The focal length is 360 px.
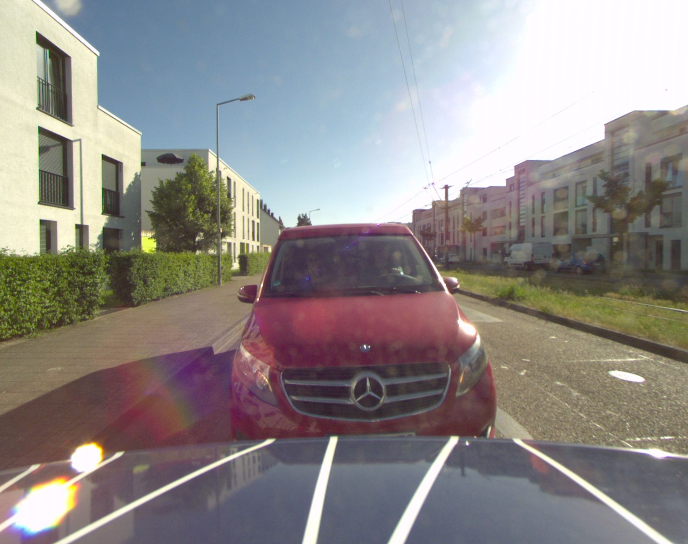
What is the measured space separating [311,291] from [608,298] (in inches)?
481

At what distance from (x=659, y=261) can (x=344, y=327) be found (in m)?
37.1

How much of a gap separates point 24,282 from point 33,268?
315mm

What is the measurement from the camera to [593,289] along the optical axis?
1468cm

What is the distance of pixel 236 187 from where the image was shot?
3307 centimetres

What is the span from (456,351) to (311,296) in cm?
206

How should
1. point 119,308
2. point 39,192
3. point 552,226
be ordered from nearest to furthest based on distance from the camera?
1. point 119,308
2. point 39,192
3. point 552,226

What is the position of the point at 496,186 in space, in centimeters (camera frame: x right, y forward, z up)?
(2469, 5862, 1400)

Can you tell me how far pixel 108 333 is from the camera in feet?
23.1

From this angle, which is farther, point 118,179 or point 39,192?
point 118,179

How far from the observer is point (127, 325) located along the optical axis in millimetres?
7752

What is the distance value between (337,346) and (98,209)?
14.6 metres

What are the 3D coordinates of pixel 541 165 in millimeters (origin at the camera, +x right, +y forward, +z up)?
(24627, 44910, 13305)

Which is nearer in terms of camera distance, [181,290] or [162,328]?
[162,328]

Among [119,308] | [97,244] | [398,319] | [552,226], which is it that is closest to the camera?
[398,319]

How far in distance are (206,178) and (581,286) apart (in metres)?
18.3

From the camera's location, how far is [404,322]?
2761 mm

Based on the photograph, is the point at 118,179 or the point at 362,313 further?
the point at 118,179

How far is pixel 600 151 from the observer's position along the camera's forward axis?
116 feet

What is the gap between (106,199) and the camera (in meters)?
14.1

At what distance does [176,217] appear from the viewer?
1580cm

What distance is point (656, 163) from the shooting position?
28115 mm

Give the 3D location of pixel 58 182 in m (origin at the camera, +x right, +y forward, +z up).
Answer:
(-9.50, 11.46, 2.97)
